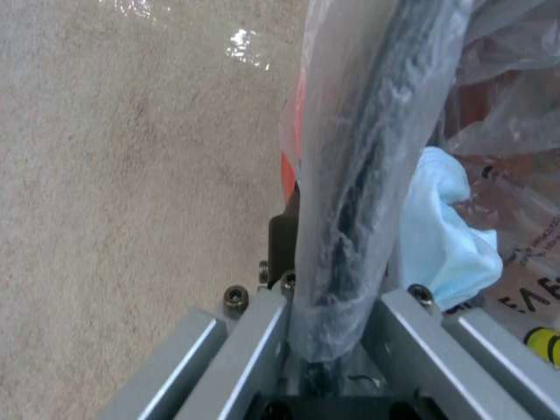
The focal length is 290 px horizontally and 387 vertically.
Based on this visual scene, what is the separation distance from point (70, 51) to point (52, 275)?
0.783 feet

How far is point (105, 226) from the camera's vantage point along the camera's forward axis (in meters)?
0.390

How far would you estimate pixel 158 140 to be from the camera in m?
0.406

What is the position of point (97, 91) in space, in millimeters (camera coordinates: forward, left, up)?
(405, 259, 126)

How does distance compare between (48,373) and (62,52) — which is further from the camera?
(62,52)

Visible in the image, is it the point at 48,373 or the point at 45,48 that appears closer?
the point at 48,373

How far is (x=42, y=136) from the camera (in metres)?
0.393

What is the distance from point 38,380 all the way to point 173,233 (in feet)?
0.716

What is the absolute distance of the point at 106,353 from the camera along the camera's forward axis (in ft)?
1.235

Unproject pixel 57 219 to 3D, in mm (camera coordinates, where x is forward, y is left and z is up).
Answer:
(385, 302, -9)

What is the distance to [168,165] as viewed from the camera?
15.94 inches

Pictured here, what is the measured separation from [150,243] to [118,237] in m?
0.044

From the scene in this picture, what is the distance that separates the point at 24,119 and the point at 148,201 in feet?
0.631

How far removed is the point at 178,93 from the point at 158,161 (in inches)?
3.16

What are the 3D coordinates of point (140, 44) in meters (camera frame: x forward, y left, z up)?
(0.416, 0.203, 0.183)

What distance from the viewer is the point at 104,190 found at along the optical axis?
0.394 metres

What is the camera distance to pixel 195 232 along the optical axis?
401 millimetres

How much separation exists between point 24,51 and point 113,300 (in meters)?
0.297

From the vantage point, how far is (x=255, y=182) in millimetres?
415

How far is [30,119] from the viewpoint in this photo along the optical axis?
1.293ft
